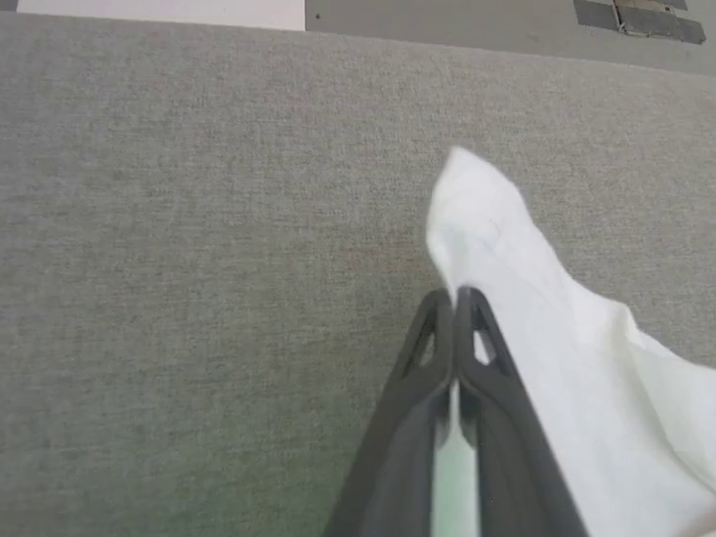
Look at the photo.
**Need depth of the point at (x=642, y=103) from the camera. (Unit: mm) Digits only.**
187

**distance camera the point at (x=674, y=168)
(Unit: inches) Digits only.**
6.9

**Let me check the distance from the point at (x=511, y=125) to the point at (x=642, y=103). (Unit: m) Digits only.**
0.069

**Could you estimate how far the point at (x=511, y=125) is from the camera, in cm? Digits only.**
17.1

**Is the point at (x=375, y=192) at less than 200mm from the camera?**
Yes

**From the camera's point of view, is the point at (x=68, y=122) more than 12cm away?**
Yes

